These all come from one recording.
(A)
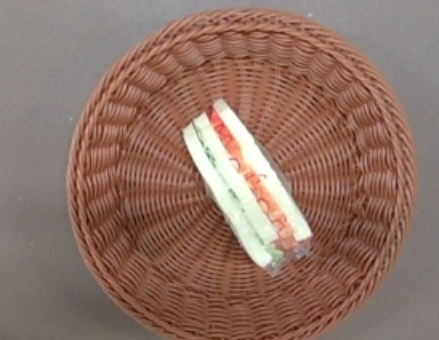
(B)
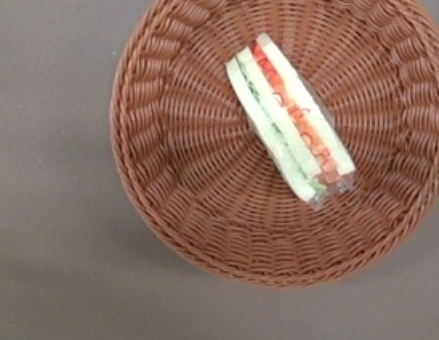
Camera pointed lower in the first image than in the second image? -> no
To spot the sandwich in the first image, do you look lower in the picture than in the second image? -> yes
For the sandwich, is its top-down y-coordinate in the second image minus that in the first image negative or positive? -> negative
